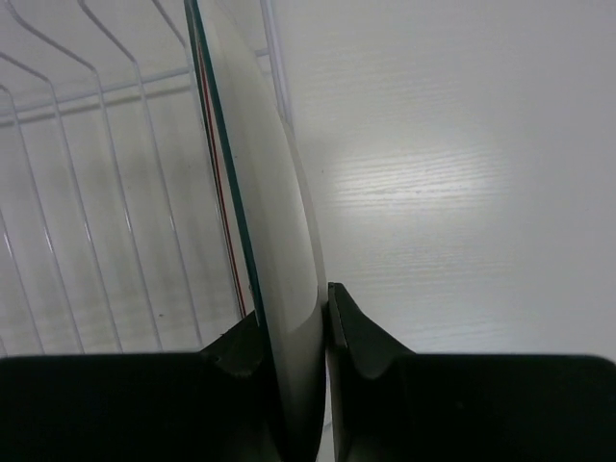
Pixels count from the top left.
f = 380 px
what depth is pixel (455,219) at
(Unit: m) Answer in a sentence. From where the picture was taken, pixel (455,219) is about 0.278 meters away.
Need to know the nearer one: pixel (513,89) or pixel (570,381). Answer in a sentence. Of pixel (513,89) and pixel (570,381), the shallower in depth is pixel (570,381).
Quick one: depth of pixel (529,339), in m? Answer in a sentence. The scene depth at pixel (529,339) is 0.289 meters.
